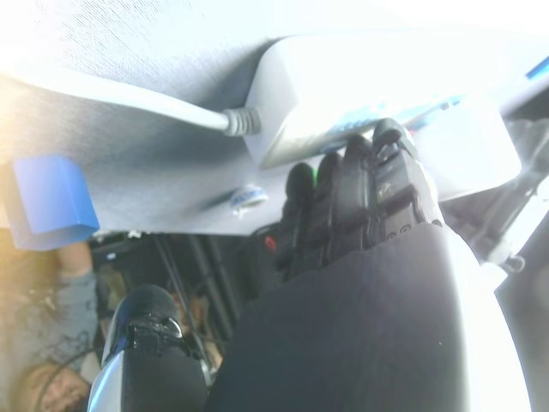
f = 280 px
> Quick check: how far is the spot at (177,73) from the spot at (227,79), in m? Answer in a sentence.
The segment joining the spot at (177,73) and the spot at (227,79) has a length of 0.02 m.
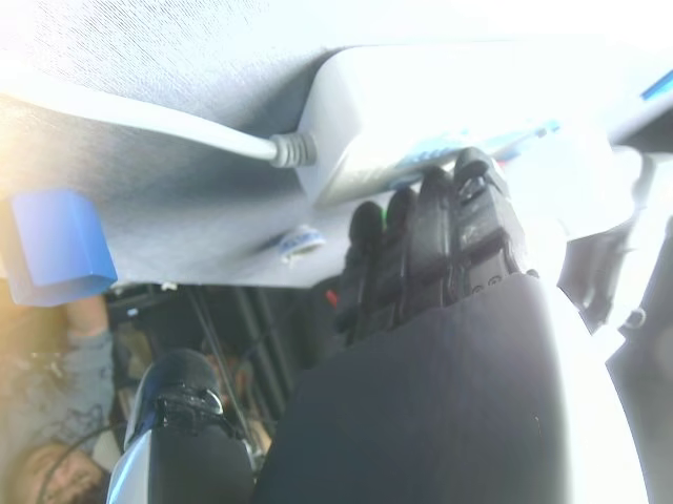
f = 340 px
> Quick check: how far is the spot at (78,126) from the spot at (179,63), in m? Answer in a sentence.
The segment joining the spot at (78,126) and the spot at (179,63) has a length of 0.04 m.
